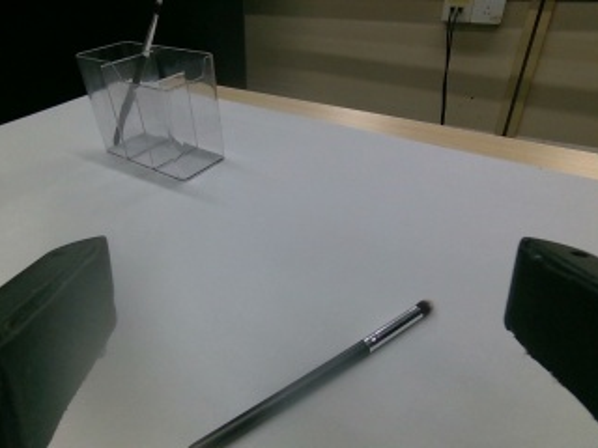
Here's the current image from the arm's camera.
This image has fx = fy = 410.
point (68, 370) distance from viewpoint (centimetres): 6.9
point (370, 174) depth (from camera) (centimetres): 36.9
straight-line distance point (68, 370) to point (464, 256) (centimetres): 25.7
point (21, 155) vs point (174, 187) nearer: point (174, 187)
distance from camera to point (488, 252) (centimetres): 28.0
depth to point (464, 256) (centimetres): 27.7
